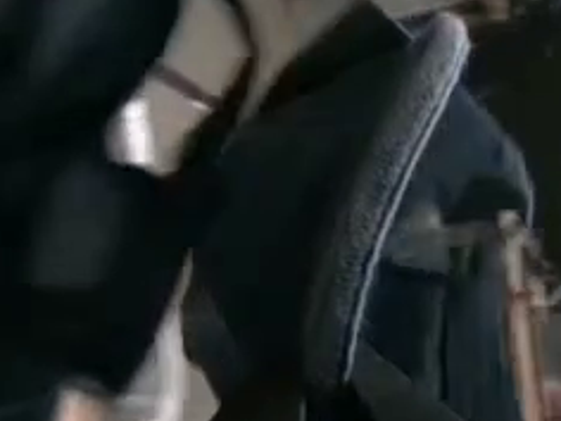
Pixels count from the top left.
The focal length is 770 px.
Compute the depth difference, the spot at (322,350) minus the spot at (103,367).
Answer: -214 mm
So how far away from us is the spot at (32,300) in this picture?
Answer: 309 mm
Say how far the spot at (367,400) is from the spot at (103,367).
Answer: 242 mm
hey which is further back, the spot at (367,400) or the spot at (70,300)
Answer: The spot at (70,300)
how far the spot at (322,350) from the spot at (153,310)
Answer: 229 mm
